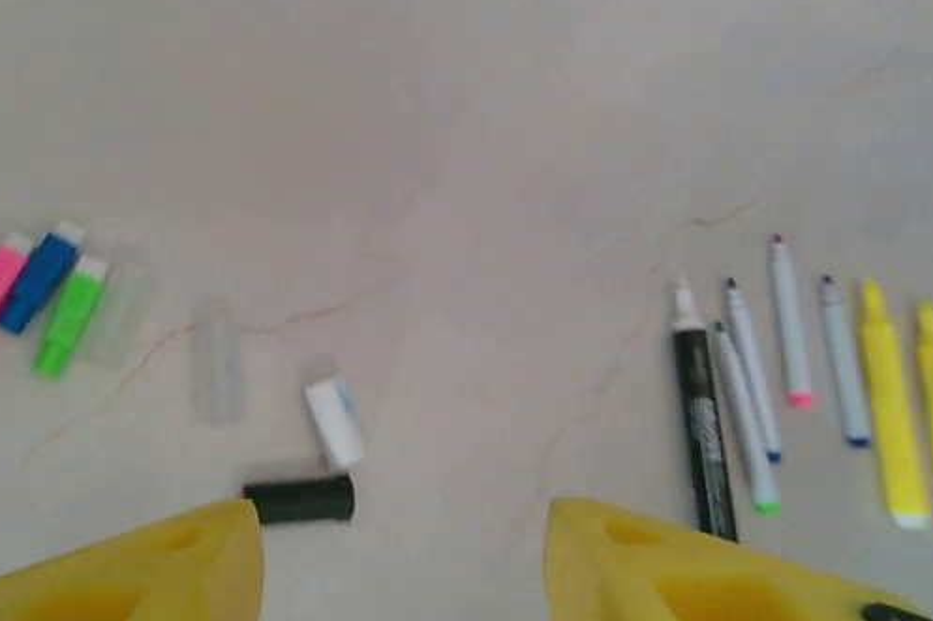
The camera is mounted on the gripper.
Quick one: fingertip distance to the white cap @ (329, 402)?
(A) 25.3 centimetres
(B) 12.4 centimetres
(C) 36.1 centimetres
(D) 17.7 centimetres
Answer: (D)
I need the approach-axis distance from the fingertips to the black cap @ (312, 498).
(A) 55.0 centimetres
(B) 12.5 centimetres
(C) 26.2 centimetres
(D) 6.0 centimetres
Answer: (B)
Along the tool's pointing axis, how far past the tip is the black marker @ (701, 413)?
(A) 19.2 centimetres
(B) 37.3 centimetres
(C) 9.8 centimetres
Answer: (A)
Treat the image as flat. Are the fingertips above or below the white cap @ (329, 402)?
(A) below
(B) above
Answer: (A)
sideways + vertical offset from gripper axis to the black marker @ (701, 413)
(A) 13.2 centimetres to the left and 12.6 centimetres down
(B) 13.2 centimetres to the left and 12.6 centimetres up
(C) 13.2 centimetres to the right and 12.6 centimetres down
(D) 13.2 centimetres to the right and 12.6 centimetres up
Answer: (C)
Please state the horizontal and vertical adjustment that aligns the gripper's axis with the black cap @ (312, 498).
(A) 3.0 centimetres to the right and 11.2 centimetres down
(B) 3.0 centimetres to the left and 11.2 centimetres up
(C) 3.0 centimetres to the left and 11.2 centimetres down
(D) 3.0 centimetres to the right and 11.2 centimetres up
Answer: (C)
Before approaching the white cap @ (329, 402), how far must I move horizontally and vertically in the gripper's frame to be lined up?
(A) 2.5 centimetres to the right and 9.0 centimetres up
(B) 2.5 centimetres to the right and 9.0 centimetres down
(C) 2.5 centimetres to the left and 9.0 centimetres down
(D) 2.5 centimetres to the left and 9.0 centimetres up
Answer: (C)
